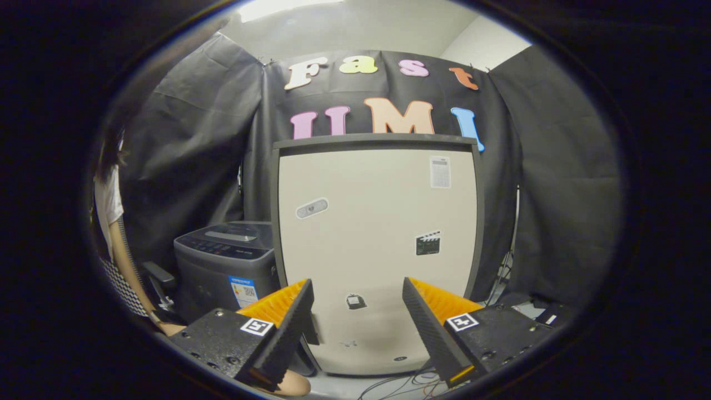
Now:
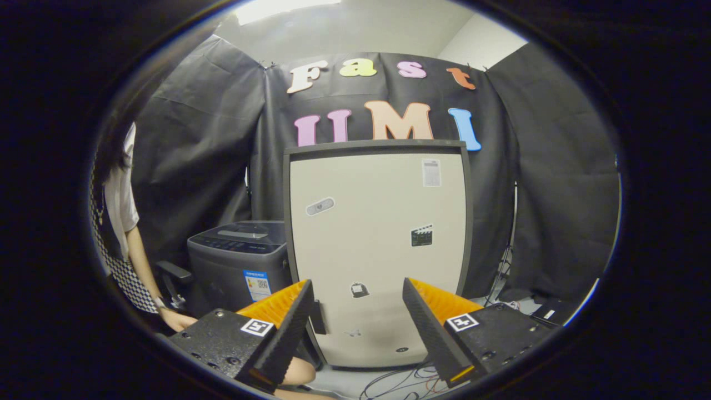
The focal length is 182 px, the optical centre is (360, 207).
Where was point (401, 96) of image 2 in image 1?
[402, 94]
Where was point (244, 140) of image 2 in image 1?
[238, 137]
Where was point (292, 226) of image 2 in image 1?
[280, 228]
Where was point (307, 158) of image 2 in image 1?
[300, 152]
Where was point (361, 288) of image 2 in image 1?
[358, 299]
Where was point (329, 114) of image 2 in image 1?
[327, 111]
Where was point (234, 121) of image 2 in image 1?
[228, 117]
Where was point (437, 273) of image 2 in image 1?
[441, 281]
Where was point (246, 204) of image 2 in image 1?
[238, 204]
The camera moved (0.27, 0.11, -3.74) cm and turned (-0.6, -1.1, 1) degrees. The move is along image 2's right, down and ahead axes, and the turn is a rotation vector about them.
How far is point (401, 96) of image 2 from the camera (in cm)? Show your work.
Match in image 1: (402, 94)
Lens distortion: too large to triangulate
Depth by eye ≈ 62.2 cm
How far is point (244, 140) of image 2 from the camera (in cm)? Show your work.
Match in image 1: (238, 137)
Lens distortion: too large to triangulate
Depth by eye ≈ 62.5 cm
